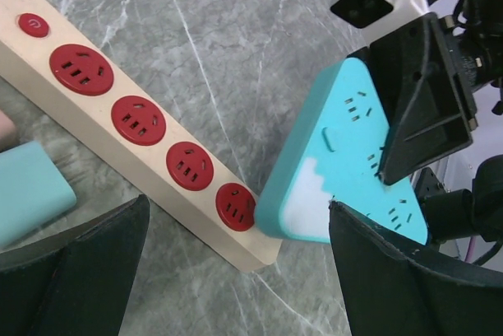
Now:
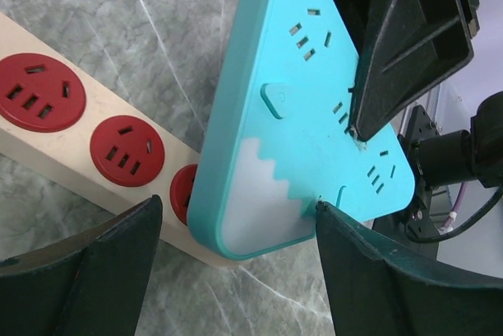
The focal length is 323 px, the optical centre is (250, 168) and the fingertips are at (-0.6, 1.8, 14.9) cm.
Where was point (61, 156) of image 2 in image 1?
[148, 162]
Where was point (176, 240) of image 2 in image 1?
[215, 240]
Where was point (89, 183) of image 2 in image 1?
[164, 184]
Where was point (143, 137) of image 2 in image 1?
[200, 158]
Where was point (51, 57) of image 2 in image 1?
[147, 99]
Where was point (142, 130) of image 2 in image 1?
[199, 153]
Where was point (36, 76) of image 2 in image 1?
[139, 109]
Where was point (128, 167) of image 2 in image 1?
[189, 176]
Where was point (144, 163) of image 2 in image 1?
[200, 175]
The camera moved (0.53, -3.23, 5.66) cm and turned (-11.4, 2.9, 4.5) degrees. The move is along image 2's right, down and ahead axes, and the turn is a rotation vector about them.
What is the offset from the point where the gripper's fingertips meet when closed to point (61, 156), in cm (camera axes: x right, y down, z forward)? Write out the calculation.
In image 1: (148, 162)
Lens distortion: small
With the camera's turn undone = (148, 162) rotated by (11.4, -2.9, -4.5) degrees = (124, 105)
Parallax in x = 124 − 61 = 63 px
Pixels from centre = 124 − 250 = -126 px
Depth = (focal length × move right − pixels from centre × move ahead) ÷ parallax = (323 × 0.53 − (-126) × 5.66) ÷ 63 = (171.19 − (-713.16)) ÷ 63 = 884.35 ÷ 63 = 14.0 cm
Right of the camera = (x − centre x) × depth ÷ focal length = (61 − 250) × 14.0 ÷ 323 = -8.2 cm
Down from the camera = (y − centre y) × depth ÷ focal length = (156 − 168) × 14.0 ÷ 323 = -0.5 cm
From the fingertips = (right, down, depth) − fingertips = (-8.2, -0.5, 14.0) − (-0.6, 1.8, 14.9) = (-7.6, -2.3, -0.9) cm
Would the fingertips close on that exact spot? no
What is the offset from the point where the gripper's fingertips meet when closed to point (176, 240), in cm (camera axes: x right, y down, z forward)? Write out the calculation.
In image 1: (215, 240)
Lens distortion: small
With the camera's turn undone = (215, 240) rotated by (11.4, -2.9, -4.5) degrees = (203, 178)
Parallax in y = 178 − 240 = -62 px
Pixels from centre = 178 − 168 = 10 px
Depth = (focal length × move down − pixels from centre × move ahead) ÷ parallax = (323 × (-3.23) − 10 × 5.66) ÷ (-62) = (-1043.29 − 56.6) ÷ (-62) = -1099.89 ÷ (-62) = 17.7 cm
Right of the camera = (x − centre x) × depth ÷ focal length = (176 − 250) × 17.7 ÷ 323 = -4.1 cm
Down from the camera = (y − centre y) × depth ÷ focal length = (240 − 168) × 17.7 ÷ 323 = 3.9 cm
From the fingertips = (right, down, depth) − fingertips = (-4.1, 3.9, 17.7) − (-0.6, 1.8, 14.9) = (-3.5, 2.1, 2.8) cm
Would the fingertips close on that exact spot? no
